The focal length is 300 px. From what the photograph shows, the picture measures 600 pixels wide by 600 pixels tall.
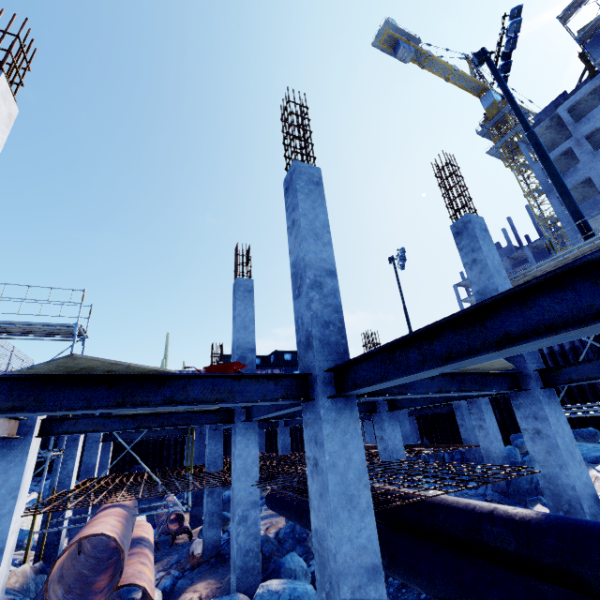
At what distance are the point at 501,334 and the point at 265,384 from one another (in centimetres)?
292

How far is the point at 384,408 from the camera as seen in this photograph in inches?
407

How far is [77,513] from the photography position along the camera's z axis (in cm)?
1339

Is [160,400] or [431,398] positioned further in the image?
[431,398]

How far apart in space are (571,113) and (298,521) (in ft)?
149

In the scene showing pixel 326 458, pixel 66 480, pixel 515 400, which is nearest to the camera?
pixel 326 458

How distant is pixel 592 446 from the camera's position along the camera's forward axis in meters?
10.8

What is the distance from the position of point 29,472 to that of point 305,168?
28.6ft

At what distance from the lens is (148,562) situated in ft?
26.2

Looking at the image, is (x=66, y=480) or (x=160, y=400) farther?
(x=66, y=480)

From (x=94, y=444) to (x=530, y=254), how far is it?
221 ft

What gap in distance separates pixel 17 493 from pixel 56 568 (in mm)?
1700

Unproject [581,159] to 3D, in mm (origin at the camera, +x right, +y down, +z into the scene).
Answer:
(27321, -13592, 29094)

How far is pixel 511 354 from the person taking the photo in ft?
7.47

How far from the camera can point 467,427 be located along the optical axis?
17953 millimetres

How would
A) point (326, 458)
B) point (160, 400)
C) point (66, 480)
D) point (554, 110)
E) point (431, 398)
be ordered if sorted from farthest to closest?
point (554, 110) → point (66, 480) → point (431, 398) → point (326, 458) → point (160, 400)

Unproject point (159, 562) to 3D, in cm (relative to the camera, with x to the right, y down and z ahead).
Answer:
(-522, 980, 1118)

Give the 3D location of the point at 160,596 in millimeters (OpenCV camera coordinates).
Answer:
(-4017, 8562, 8656)

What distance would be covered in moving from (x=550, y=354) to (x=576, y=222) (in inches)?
384

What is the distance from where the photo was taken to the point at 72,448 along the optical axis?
10422mm

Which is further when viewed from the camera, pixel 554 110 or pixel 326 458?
pixel 554 110

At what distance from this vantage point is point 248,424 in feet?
27.4

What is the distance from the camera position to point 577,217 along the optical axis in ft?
32.8
